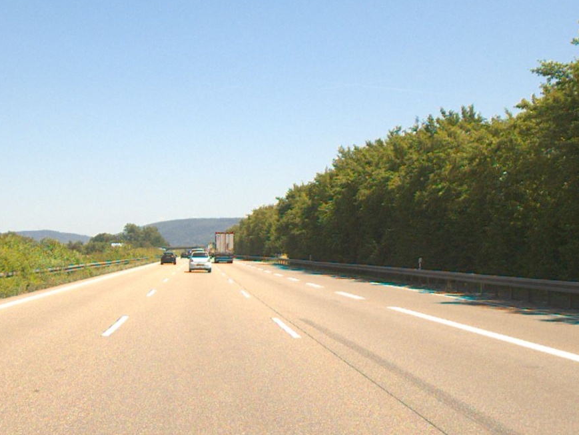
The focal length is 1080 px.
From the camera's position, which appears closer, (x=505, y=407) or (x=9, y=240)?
(x=505, y=407)

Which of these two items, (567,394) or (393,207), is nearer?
(567,394)

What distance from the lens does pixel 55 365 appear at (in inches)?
553

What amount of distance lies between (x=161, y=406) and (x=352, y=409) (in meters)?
1.87

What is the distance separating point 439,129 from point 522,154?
1821cm

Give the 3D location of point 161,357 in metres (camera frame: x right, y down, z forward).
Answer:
(-1.82, 1.90, 15.18)

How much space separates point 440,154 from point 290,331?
35.5m

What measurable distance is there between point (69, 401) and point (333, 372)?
4.13 meters

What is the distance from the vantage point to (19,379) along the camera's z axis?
12513 mm

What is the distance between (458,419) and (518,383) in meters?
2.90

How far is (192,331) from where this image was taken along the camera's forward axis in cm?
2019

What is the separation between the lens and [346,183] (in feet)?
263

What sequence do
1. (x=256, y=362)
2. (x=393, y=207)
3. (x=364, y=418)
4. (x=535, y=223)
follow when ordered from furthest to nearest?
(x=393, y=207), (x=535, y=223), (x=256, y=362), (x=364, y=418)

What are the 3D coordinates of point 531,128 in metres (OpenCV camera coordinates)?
(9.05, -3.18, 41.15)

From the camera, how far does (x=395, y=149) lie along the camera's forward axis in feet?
225

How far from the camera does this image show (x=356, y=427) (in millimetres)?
9336

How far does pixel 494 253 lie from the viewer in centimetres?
4858

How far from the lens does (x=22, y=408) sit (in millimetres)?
10127

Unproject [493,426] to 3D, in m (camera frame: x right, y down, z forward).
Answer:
(1.79, 1.75, 9.55)

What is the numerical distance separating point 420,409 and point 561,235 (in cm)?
3249

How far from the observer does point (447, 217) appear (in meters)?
55.4

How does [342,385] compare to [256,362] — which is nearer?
[342,385]

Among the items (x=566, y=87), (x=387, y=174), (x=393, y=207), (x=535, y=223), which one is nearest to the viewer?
(x=566, y=87)
